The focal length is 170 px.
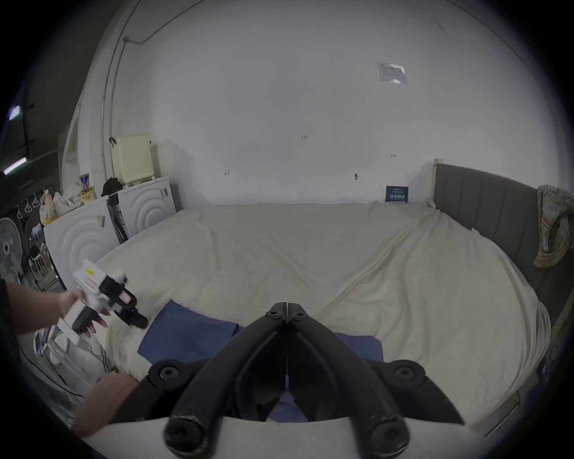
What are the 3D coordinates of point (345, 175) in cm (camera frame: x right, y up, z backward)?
(39.8, 36.9, -108.1)

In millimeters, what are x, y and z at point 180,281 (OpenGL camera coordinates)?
(-331, -160, -447)

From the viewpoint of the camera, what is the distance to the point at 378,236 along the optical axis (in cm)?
58.4

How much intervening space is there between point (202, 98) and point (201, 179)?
0.743 metres

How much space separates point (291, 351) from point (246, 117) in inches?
53.98

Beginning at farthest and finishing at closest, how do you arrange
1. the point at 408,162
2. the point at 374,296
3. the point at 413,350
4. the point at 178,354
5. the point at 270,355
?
the point at 408,162 > the point at 374,296 > the point at 178,354 > the point at 413,350 > the point at 270,355

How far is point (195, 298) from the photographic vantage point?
38.5 centimetres

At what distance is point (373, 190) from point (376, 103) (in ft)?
2.030

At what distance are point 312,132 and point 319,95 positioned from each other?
279mm

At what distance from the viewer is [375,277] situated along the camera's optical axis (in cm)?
39.6

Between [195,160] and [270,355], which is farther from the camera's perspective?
[195,160]

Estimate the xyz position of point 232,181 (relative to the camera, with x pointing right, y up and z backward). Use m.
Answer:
(-0.438, 0.391, -1.295)

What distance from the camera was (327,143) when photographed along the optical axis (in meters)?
1.025

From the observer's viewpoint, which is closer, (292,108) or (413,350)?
(413,350)

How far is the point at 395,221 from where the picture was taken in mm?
698

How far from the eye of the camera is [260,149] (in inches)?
45.05

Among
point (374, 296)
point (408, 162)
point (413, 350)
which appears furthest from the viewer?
point (408, 162)

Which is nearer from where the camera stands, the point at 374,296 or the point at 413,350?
the point at 413,350

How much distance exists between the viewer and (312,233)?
67.3cm

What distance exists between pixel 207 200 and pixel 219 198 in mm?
148

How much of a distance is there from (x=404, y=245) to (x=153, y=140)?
2285mm

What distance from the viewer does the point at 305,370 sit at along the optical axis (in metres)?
0.067

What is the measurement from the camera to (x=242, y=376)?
0.045 meters
